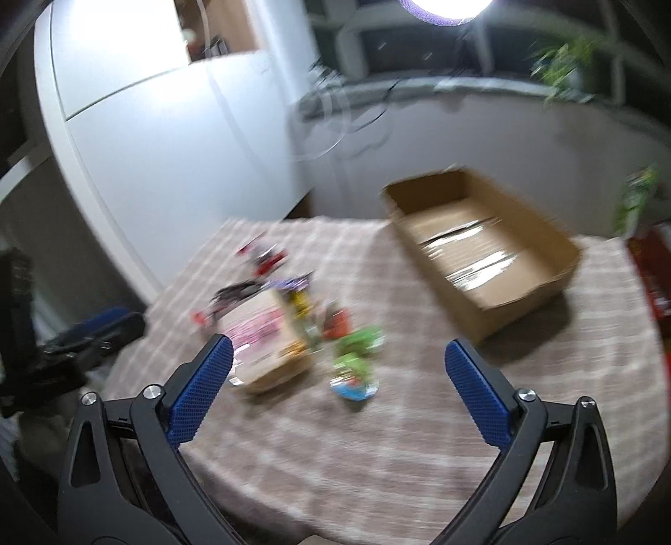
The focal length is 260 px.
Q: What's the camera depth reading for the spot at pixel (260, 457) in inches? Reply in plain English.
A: Roughly 6.9 in.
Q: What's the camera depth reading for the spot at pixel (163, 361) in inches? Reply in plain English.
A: Roughly 11.1 in.
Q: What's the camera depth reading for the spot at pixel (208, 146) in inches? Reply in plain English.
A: Roughly 19.0 in.
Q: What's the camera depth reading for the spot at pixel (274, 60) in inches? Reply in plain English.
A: Roughly 23.1 in.
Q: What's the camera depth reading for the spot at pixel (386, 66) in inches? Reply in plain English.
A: Roughly 42.9 in.
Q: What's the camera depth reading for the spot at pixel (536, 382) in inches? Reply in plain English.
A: Roughly 6.5 in.
